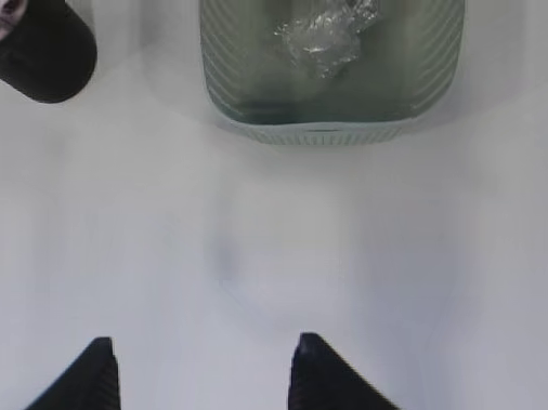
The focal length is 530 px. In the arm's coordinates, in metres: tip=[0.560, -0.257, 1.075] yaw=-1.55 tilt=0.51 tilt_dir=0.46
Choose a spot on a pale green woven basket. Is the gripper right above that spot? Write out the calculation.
Pale green woven basket: at (404, 73)
Spot straight below the gripper: (280, 282)
Gap right in the image ≈ 0.091 m
Gap up in the image ≈ 0.153 m
Image right, in the arm's axes = (cos(yaw), sin(yaw)) = (cos(-1.55), sin(-1.55)) = (0.021, -1.000)
Image up, in the arm's axes = (-sin(yaw), cos(yaw)) = (1.000, 0.021)
Move = gap right × image right + gap up × image up = 0.091 × (0.021, -1.000) + 0.153 × (1.000, 0.021) = (0.155, -0.088) m
New position = tip + move = (0.560, -0.257) + (0.155, -0.088) = (0.715, -0.345) m
Distance to move = √(0.155² + (-0.088)²) = 0.178 m
Lined up (within 0.02 m)? 0.178 ≥ 0.02, so no
